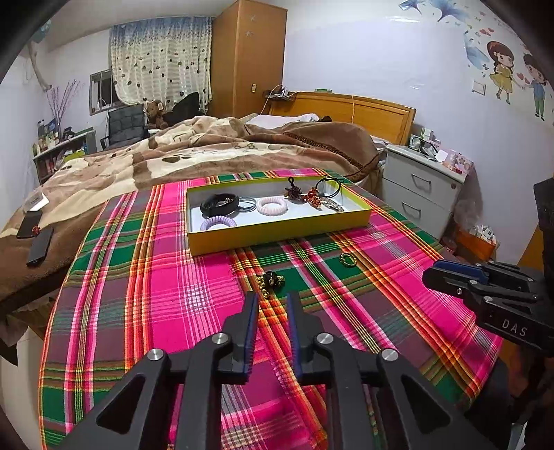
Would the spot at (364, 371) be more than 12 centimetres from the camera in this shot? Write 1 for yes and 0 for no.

0

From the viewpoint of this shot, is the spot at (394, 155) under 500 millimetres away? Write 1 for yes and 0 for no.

0

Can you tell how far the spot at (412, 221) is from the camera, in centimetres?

83.9 centimetres

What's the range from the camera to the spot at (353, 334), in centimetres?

17.5 centimetres

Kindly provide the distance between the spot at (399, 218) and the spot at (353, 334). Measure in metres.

0.294 metres

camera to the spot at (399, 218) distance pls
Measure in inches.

14.6 inches

